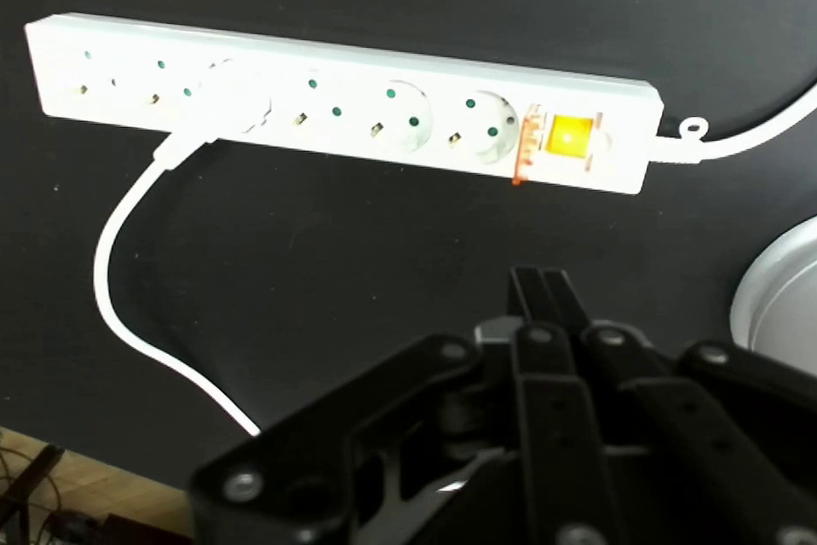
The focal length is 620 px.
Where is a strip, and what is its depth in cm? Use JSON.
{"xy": [353, 94], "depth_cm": 31.6}
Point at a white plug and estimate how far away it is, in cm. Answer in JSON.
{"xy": [230, 96], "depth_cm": 31.6}
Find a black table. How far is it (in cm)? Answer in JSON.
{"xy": [392, 271], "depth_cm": 40.5}
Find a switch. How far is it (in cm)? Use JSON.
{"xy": [569, 136], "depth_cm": 30.4}
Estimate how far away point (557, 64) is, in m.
0.329
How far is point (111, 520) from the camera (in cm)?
183.4
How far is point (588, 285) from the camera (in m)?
0.390
